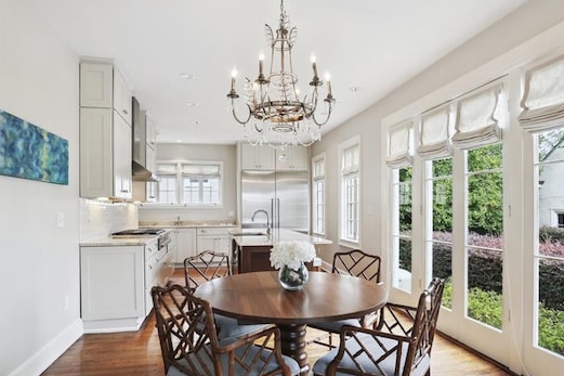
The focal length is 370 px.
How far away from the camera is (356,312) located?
181 cm

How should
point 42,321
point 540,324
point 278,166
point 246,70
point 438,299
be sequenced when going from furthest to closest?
point 278,166 → point 246,70 → point 42,321 → point 540,324 → point 438,299

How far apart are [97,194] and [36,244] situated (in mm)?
991

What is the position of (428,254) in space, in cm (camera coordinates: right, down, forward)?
(149, 67, 372)

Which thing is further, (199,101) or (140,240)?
(199,101)

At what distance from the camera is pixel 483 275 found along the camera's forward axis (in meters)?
2.96

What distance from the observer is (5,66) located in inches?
97.0

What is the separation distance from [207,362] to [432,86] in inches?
125

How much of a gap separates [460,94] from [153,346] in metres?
3.48

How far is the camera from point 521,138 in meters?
2.57

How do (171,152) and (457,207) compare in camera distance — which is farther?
(171,152)

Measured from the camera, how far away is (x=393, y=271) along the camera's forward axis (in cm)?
444

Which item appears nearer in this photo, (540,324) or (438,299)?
(438,299)

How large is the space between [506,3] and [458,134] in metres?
1.03

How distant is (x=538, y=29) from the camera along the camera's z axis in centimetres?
243

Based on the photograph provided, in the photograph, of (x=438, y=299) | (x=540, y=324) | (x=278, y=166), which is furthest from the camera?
(x=278, y=166)

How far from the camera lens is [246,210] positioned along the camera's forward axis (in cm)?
759

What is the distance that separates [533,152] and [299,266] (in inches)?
69.6

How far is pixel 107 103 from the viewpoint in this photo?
147 inches

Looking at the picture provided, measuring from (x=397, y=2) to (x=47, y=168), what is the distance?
280cm

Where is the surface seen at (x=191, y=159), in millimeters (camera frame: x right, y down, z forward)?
(-1897, -583, 7991)

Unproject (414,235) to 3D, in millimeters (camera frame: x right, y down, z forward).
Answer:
(1420, 513, 3941)

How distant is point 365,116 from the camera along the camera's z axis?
529 cm
